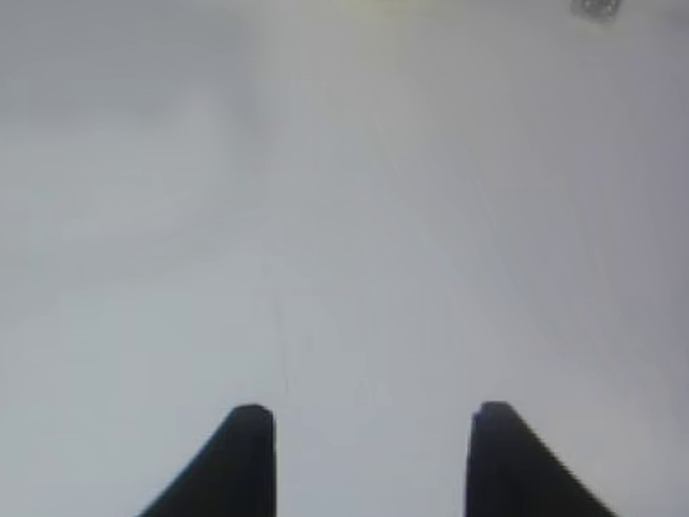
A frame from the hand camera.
Looking at this photo, what's the depth of pixel (659, 89), in m?
Answer:
0.357 metres
Looking at this photo, what's the depth of pixel (237, 241), in m?
Answer:
0.364 metres
Looking at this photo, what's the depth of pixel (664, 224), in m?
Answer:
0.361 metres
Looking at this photo, what's the depth of pixel (33, 468), in m?
Answer:
0.373 metres
Looking at this photo, what's the depth of pixel (57, 272), in m?
Answer:
0.366 metres
